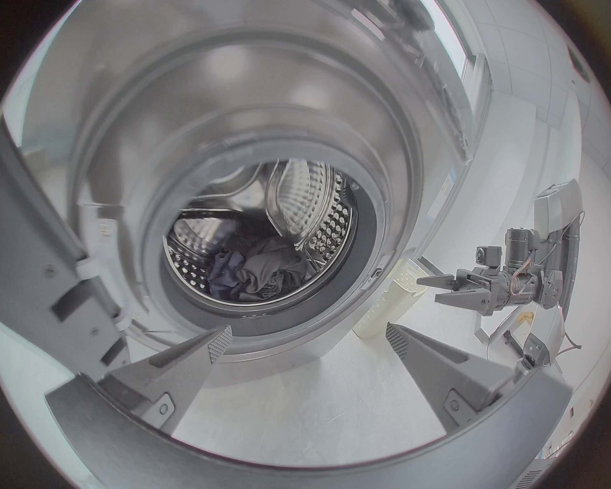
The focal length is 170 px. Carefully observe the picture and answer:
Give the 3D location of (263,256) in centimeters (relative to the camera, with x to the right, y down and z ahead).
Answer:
(-8.7, 2.8, 34.4)

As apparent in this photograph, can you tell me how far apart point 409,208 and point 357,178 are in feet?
0.427

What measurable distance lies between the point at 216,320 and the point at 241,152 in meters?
0.257

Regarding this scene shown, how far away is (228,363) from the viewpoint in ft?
0.858

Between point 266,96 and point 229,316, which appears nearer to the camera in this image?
point 266,96

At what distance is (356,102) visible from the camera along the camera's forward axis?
102 millimetres

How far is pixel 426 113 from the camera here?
0.122 metres

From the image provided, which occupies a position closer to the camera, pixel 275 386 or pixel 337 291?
pixel 337 291

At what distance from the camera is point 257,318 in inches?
11.55

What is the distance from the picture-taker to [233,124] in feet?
0.274

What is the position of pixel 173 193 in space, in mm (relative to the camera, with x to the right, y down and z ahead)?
(-84, -32, 86)

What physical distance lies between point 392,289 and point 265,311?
1.587 feet

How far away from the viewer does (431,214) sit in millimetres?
253

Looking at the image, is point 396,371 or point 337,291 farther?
point 396,371

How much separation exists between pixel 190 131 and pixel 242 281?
301 mm

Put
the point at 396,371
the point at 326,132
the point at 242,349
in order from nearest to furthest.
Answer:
the point at 326,132, the point at 242,349, the point at 396,371

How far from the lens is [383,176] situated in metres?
0.160

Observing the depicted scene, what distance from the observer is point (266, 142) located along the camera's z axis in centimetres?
9.5

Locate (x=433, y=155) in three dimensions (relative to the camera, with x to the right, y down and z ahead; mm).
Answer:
(168, -115, 165)

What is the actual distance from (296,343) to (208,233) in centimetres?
35.8

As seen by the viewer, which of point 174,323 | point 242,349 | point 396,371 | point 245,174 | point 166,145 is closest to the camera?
point 166,145

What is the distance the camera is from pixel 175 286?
0.596ft

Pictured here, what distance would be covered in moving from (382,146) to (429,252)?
100.44 inches
